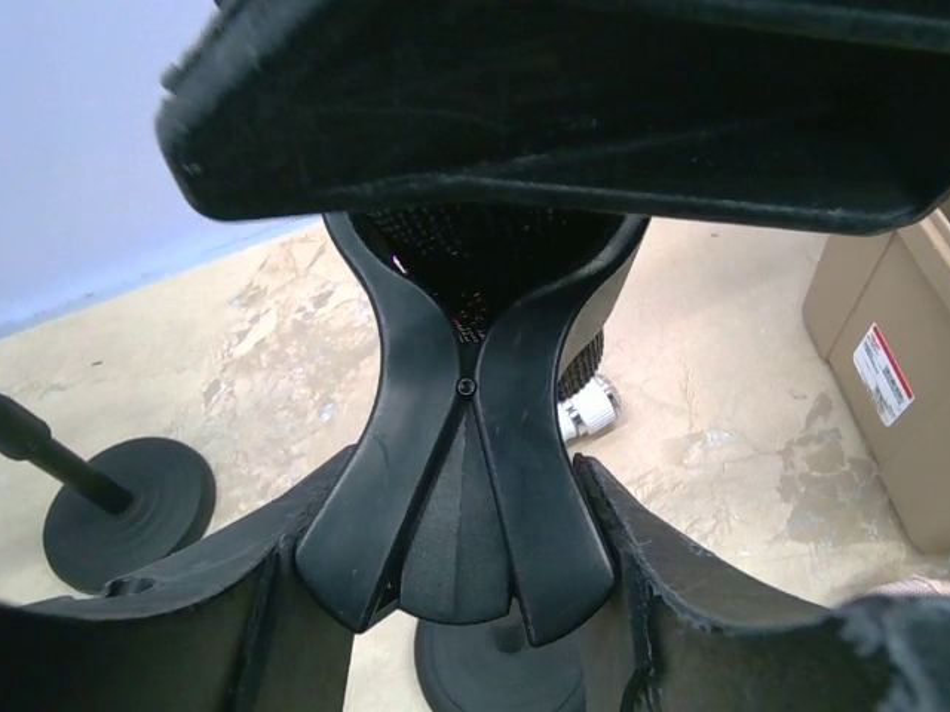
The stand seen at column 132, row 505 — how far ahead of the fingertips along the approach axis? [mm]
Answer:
129 mm.
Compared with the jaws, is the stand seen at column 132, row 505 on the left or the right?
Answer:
Left.
